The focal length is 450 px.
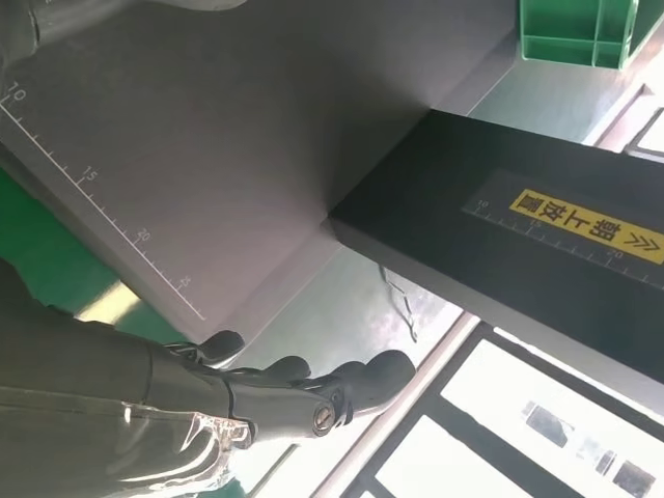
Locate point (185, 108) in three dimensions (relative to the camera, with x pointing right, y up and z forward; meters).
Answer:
(-0.071, 0.068, 0.211)

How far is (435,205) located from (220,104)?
0.151 meters

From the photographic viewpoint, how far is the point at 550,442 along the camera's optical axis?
1.702 metres

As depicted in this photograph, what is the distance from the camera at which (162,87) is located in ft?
0.654

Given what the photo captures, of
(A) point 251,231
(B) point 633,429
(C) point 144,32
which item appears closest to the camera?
(C) point 144,32

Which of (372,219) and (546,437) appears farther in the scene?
(546,437)

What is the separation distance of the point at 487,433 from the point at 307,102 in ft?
5.791

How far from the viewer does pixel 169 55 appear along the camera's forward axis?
19.5cm

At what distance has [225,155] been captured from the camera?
0.788ft

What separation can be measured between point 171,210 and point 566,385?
1.932 meters

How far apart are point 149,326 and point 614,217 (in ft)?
0.899

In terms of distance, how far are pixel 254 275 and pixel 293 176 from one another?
7.1cm

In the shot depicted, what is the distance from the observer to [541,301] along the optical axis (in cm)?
24.3

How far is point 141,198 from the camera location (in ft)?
0.714

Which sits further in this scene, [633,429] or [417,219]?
[633,429]

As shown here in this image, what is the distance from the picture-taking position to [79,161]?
18.9 cm

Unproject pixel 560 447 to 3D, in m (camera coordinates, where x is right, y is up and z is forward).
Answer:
(0.832, -0.728, 1.691)

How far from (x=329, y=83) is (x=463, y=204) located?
0.113 meters

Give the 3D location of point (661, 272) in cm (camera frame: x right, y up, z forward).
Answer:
(16.2, -1.2, 23.4)

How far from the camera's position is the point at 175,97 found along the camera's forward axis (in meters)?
0.206

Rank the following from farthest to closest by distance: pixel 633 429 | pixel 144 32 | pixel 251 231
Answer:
pixel 633 429
pixel 251 231
pixel 144 32

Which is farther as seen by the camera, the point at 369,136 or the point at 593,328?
the point at 369,136

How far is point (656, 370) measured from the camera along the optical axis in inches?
8.27
